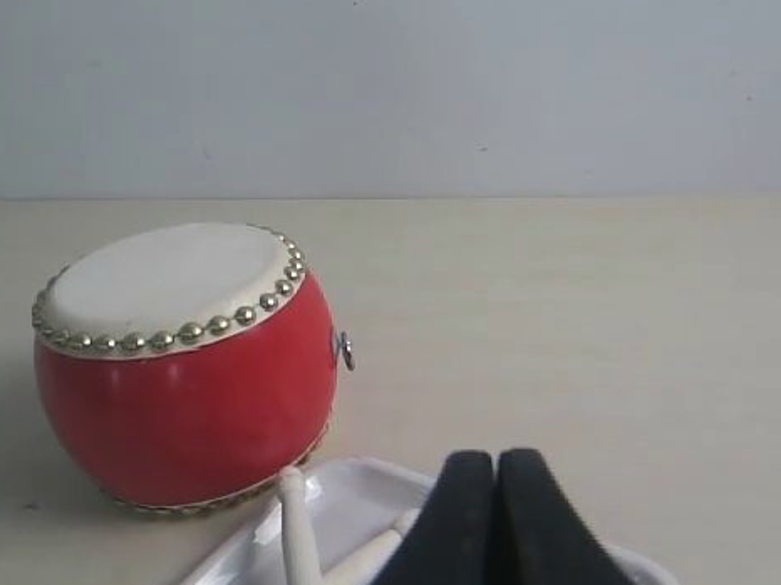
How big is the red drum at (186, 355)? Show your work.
Physical size ≈ 14.2 cm
Edges: (128, 238), (253, 490)
Size in pixels = √((253 - 128)² + (490 - 238)²) = 281 px
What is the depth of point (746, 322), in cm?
51.3
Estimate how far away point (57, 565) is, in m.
0.382
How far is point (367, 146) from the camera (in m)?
0.714
